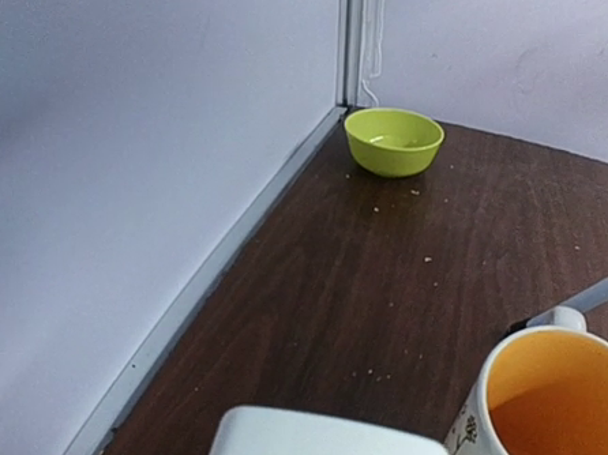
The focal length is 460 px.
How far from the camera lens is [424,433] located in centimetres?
26.4

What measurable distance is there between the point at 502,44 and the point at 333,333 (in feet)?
1.746

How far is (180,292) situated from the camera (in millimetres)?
375

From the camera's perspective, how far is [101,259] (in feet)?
0.909

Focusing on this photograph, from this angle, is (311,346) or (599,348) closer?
(599,348)

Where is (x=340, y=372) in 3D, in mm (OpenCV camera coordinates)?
(25, 100, 305)

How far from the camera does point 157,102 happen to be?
0.992 feet

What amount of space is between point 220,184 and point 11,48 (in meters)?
0.248

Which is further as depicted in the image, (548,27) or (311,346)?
(548,27)

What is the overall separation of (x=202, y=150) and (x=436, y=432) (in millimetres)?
280

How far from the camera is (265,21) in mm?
430

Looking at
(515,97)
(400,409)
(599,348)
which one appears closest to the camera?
(599,348)

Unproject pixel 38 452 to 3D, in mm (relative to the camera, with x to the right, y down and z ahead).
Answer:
(-167, 136, 229)

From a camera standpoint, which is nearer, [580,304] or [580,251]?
[580,304]

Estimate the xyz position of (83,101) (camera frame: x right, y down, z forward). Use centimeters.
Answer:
(-12.5, -7.3, 23.6)

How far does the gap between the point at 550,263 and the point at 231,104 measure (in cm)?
33.5

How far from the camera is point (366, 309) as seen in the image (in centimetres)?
35.2

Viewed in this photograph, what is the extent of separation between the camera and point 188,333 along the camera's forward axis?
1.093 ft

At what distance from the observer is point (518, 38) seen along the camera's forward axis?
59.8 centimetres

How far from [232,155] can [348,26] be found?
368 mm

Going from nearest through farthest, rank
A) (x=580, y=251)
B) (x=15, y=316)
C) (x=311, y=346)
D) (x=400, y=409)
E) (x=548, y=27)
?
(x=15, y=316)
(x=400, y=409)
(x=311, y=346)
(x=580, y=251)
(x=548, y=27)

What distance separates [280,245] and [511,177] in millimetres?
308

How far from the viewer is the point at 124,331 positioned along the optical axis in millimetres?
310
